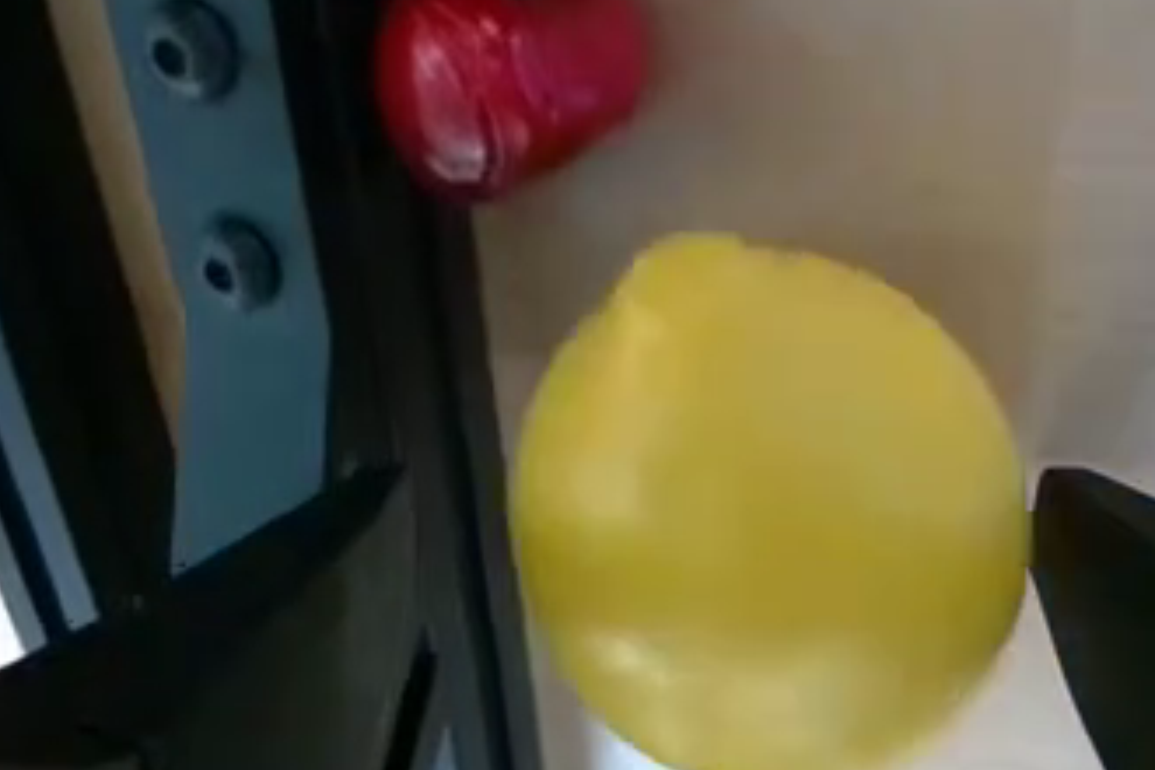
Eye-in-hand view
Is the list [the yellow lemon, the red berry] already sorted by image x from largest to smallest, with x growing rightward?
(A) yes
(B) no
(A) yes

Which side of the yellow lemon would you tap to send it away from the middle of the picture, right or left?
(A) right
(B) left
(B) left

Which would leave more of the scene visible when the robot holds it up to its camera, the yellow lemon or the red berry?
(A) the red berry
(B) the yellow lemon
(A) the red berry

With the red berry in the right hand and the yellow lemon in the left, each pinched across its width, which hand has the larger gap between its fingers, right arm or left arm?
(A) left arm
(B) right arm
(A) left arm

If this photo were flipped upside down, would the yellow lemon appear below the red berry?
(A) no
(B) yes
(A) no

